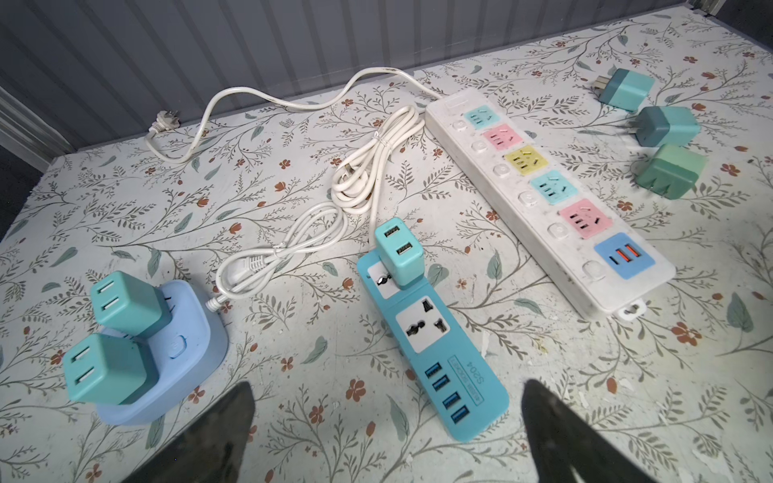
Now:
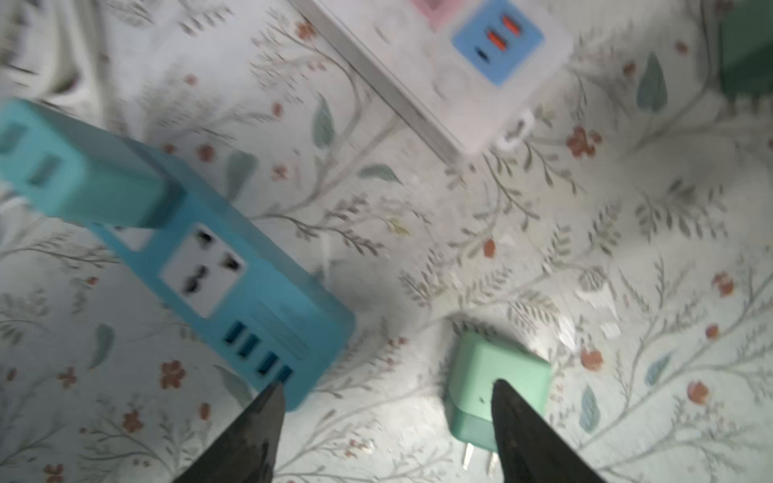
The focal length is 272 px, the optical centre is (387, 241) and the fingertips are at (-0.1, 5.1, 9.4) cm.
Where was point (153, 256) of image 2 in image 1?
[394, 304]
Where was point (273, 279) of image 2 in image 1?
[466, 345]
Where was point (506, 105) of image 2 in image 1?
[631, 292]
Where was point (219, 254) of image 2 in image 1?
[435, 318]
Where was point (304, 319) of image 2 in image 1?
[483, 378]
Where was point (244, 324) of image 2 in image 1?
[442, 366]
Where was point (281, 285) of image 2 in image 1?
[471, 350]
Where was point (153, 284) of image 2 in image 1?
[390, 320]
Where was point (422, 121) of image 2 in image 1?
[570, 284]
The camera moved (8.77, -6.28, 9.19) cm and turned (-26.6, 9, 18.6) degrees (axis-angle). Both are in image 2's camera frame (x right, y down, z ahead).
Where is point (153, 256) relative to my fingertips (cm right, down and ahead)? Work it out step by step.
Same point in image 1: (394, 304)
Lens distortion: small
Corrected for the turn = (394, 304) rotated by (26.6, -9, -18.6) degrees = (350, 179)
Shift in x = 350 - 153 = 197 px
Pixels from centre = 350 - 387 = -37 px
Depth = (focal length * move right - pixels from centre * move ahead) / shift = (272 * 8.77 - (-37) * 9.19) / 197 = (2385.44 - (-340.03)) / 197 = 2725.47 / 197 = 13.8 cm
Right of the camera = (x - centre x) * depth / focal length = (153 - 387) * 13.8 / 272 = -11.9 cm
Down from the camera = (y - centre y) * depth / focal length = (256 - 241) * 13.8 / 272 = 0.8 cm
Offset = (right, down, depth) - fingertips = (-11.9, 0.8, 13.8) - (-0.1, 5.1, 9.4) = (-11.8, -4.3, 4.4) cm
Between the fingers? no
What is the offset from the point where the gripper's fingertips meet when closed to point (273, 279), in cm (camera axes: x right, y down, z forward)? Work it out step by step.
Same point in image 1: (466, 345)
Lens distortion: small
Corrected for the turn = (466, 345) rotated by (26.6, -9, -18.6) degrees = (426, 193)
Shift in x = 426 - 273 = 153 px
Pixels from centre = 426 - 387 = 39 px
Depth = (focal length * move right - pixels from centre * move ahead) / shift = (272 * 8.77 - 39 * 9.19) / 153 = (2385.44 - 358.41) / 153 = 2027.03 / 153 = 13.2 cm
Right of the camera = (x - centre x) * depth / focal length = (273 - 387) * 13.2 / 272 = -5.5 cm
Down from the camera = (y - centre y) * depth / focal length = (279 - 241) * 13.2 / 272 = 1.8 cm
Offset = (right, down, depth) - fingertips = (-5.5, 1.8, 13.2) - (-0.1, 5.1, 9.4) = (-5.4, -3.3, 3.8) cm
Between the fingers? no
